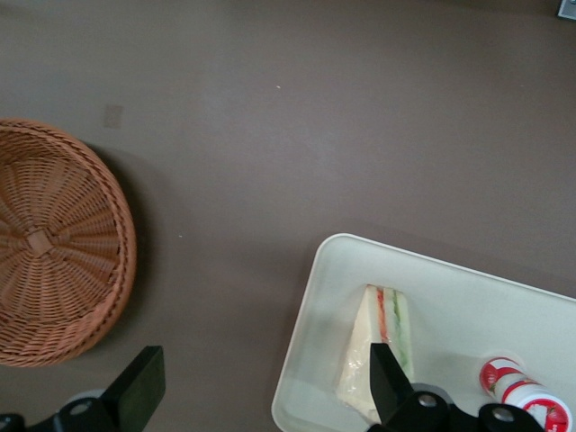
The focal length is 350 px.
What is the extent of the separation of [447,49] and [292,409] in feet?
1.57

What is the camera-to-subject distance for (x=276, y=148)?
0.43 meters

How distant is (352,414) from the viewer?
0.44 m

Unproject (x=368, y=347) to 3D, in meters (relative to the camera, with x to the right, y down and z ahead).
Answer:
(0.084, 0.137, 0.377)

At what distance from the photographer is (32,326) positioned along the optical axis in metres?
0.45

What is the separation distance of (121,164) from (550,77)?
1.727 feet

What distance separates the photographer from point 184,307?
1.491 ft

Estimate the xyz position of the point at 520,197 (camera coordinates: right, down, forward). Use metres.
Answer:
(0.270, -0.028, 0.407)

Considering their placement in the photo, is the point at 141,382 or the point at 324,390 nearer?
the point at 141,382

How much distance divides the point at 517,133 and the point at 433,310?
9.02 inches

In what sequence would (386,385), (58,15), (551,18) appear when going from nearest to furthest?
(386,385) → (551,18) → (58,15)

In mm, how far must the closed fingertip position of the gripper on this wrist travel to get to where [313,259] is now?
274

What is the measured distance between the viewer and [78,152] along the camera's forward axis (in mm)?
393

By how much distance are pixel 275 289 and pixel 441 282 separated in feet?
0.66

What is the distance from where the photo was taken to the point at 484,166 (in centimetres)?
40.9

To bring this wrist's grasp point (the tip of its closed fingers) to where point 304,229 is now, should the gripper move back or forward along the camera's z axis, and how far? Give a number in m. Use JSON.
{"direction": "forward", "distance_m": 0.270}

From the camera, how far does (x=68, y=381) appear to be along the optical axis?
0.48 meters

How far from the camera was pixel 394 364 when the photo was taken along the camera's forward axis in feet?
0.42

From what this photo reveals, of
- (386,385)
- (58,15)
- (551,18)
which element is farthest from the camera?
(58,15)

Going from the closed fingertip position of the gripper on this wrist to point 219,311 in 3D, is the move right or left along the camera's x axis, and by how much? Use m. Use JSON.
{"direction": "left", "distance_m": 0.080}

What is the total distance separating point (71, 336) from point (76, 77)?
0.33 metres

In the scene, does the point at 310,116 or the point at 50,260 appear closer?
the point at 310,116

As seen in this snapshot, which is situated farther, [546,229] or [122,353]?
[122,353]

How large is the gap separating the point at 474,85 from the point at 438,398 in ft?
1.33

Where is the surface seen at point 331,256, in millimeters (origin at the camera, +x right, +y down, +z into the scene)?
(50, 43, 427)

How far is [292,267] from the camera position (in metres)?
0.44

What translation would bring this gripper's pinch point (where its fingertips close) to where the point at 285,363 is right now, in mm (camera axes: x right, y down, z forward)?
(6, 123, 268)
